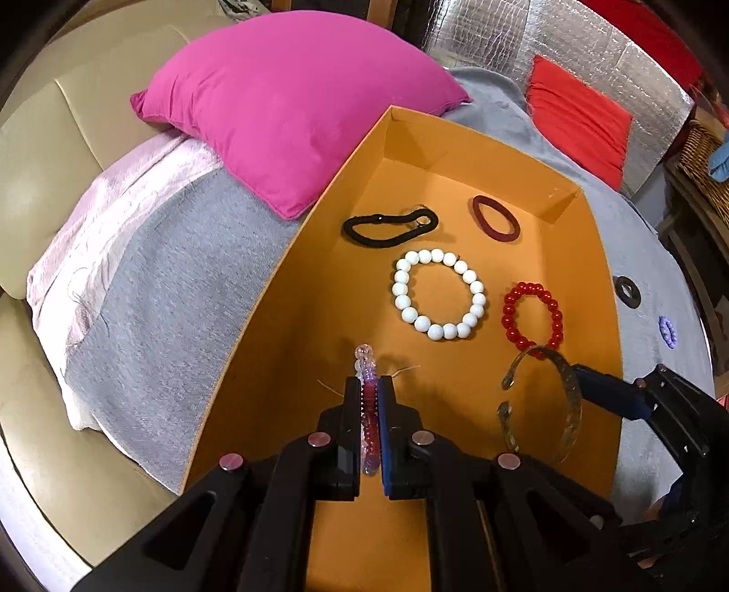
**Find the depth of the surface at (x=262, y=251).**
7.2 inches

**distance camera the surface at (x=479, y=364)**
6.3 inches

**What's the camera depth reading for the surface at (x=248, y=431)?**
4.9 inches

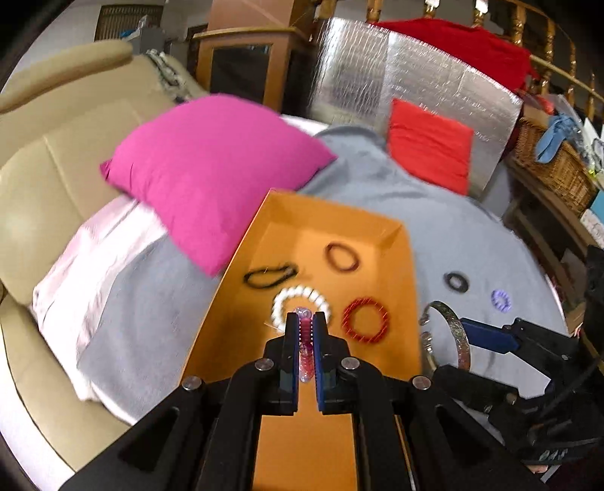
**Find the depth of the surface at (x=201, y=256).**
10.1 inches

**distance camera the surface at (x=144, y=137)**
11.5 inches

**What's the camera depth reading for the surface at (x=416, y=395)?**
2.3 inches

